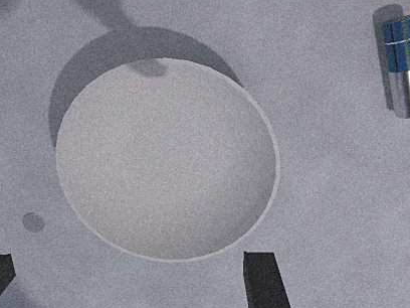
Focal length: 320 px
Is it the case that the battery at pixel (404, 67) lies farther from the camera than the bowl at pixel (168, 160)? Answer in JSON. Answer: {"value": false}
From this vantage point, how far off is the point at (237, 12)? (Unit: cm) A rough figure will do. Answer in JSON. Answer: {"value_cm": 22}
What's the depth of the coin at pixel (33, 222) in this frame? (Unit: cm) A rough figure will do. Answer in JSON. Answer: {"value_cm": 30}
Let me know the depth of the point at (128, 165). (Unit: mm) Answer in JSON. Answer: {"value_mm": 270}
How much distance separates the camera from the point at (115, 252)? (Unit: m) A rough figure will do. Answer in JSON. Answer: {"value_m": 0.31}
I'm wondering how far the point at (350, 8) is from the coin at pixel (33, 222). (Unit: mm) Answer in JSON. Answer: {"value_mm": 317}
